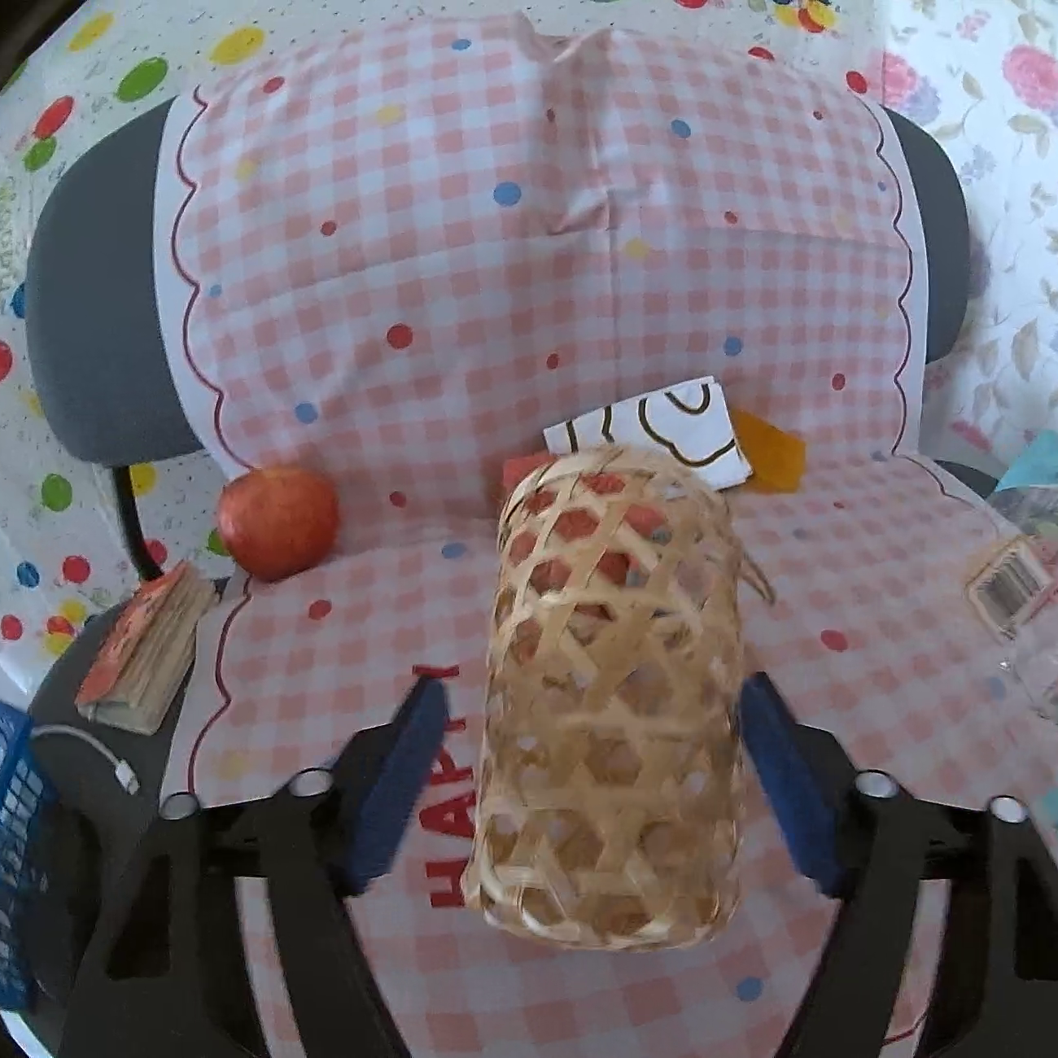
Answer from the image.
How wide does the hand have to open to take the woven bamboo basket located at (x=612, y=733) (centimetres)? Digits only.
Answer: 6.0
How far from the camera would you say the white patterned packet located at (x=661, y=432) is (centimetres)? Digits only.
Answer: 31.7
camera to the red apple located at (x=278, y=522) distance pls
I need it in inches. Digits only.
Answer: 9.9
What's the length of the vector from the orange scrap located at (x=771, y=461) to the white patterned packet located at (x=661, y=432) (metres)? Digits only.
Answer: 0.096
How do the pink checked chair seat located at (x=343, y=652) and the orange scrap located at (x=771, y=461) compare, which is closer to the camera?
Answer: pink checked chair seat
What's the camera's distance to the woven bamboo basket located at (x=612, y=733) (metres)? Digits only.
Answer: 0.099
